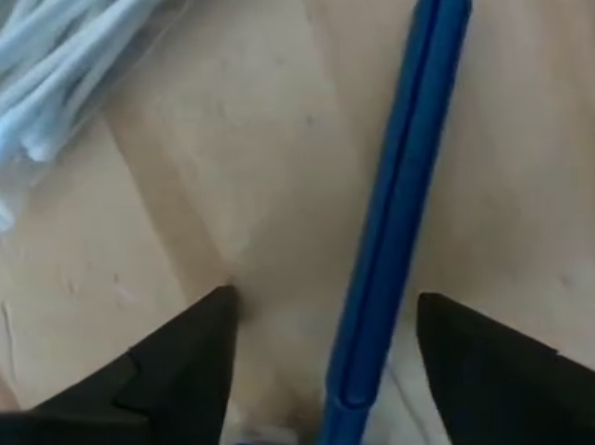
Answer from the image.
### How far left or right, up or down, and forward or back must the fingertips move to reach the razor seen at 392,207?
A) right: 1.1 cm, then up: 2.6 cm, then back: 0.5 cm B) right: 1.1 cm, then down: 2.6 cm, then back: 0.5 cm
A

